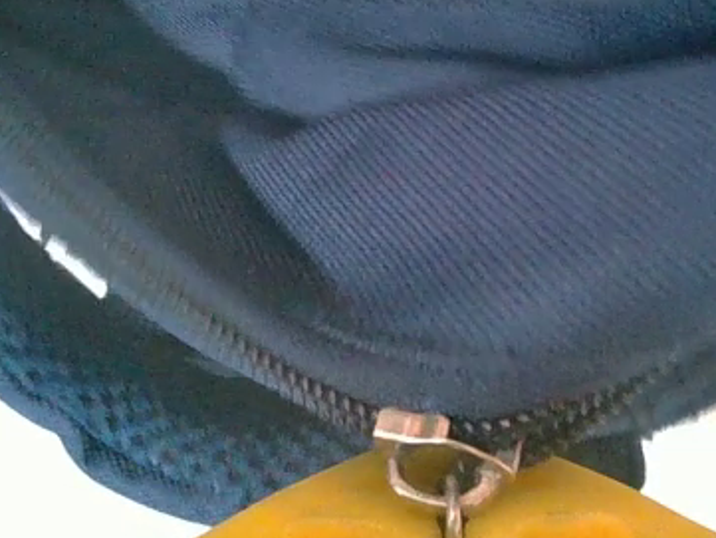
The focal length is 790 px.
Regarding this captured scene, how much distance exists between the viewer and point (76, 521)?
201 mm

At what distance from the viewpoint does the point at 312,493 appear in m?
0.08

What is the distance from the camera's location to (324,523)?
7.4 cm

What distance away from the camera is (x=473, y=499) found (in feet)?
0.24

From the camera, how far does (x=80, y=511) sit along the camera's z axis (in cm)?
20.0

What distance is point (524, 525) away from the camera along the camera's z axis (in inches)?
2.80

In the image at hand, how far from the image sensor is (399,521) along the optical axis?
0.240ft
